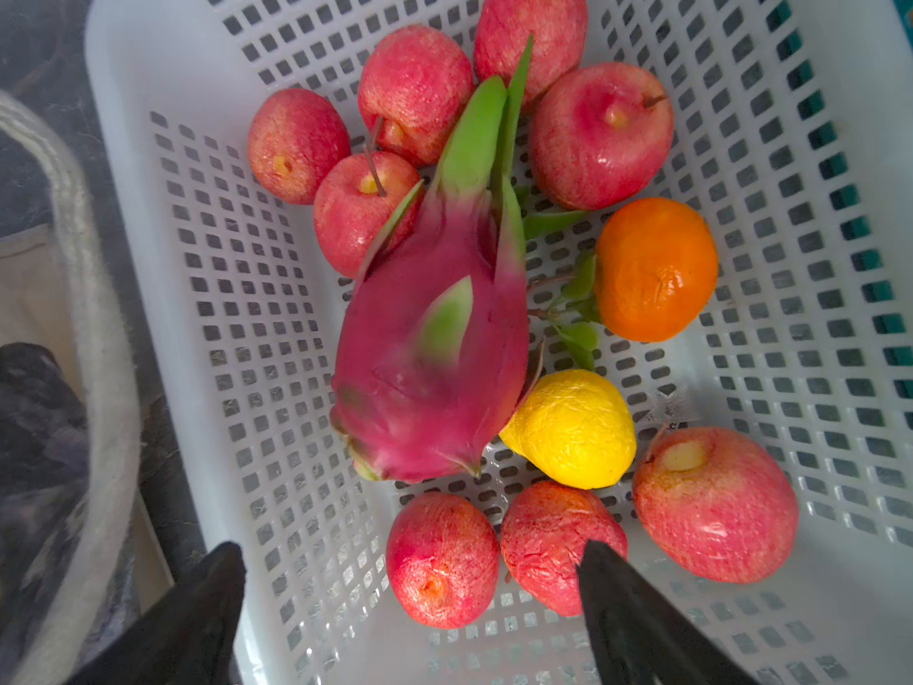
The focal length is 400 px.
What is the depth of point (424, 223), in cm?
18.0
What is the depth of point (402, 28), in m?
0.19
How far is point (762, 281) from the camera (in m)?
0.17
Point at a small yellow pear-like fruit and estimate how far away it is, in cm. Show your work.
Pixel: (573, 430)
Edge pixels: (547, 474), (613, 385)
Span in the image = sqrt((613 - 547)**2 + (474 - 385)**2) = 111 px
Physical span ~ 4.9 cm
Depth = focal length * physical span / span in the image = 400 * 4.9 / 111 = 17.7 cm
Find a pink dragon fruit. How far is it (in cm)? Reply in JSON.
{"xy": [433, 353], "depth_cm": 14.2}
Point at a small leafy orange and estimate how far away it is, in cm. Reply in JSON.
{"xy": [656, 268], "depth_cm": 16.4}
